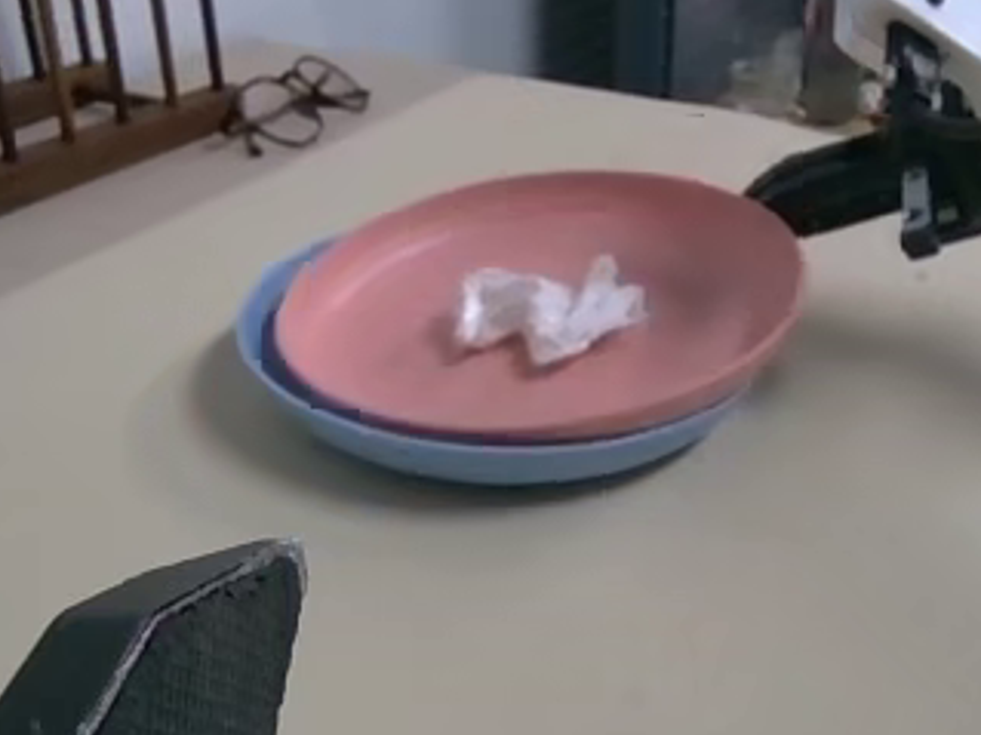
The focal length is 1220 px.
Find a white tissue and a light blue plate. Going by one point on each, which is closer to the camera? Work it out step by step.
White tissue: pixel (555, 318), depth: about 46.0 cm
Light blue plate: pixel (505, 465), depth: about 37.8 cm
Comparison: 37.8 < 46.0
Closer: light blue plate
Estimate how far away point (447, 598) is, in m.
0.339
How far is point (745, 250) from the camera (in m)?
0.470
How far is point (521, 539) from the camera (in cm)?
36.3
